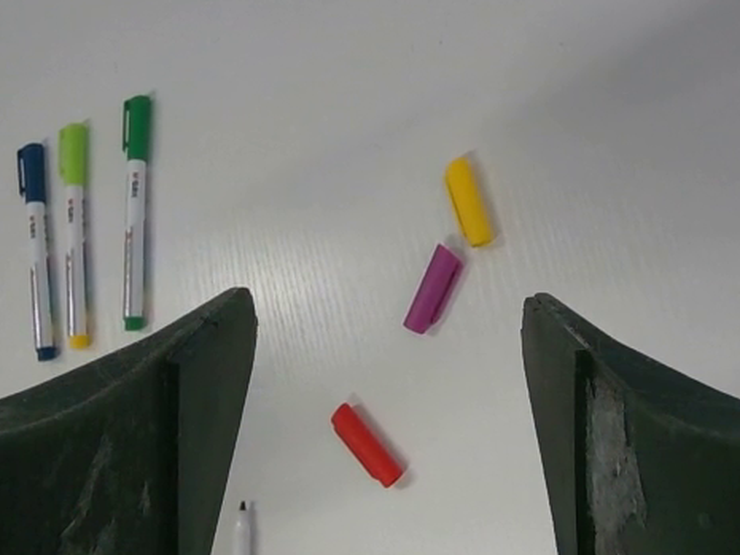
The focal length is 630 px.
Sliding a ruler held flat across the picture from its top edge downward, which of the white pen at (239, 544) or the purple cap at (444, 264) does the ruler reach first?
the purple cap
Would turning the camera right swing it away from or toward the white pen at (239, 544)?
away from
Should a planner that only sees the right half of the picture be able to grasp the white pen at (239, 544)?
no
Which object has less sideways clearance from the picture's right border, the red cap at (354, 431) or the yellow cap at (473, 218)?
the yellow cap
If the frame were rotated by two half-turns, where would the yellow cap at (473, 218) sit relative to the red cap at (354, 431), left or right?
right
